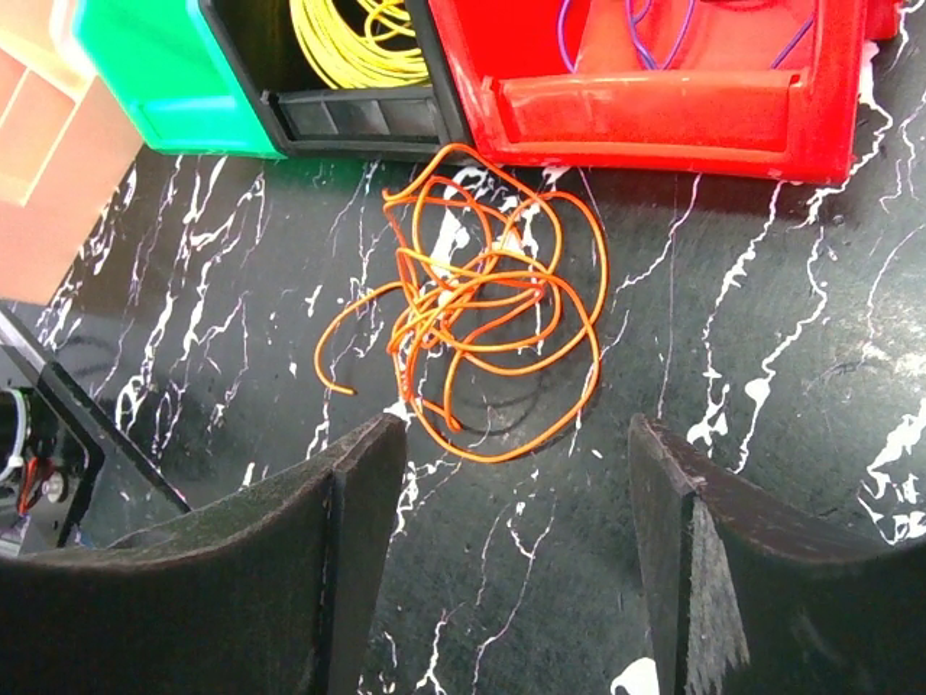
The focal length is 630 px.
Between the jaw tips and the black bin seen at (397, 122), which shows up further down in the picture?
the jaw tips

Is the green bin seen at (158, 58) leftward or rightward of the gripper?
left

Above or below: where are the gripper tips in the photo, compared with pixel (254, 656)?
above

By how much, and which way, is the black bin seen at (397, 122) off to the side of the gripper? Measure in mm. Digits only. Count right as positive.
-46

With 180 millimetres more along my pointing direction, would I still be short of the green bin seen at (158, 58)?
yep

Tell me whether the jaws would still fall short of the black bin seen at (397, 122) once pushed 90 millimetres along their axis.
yep

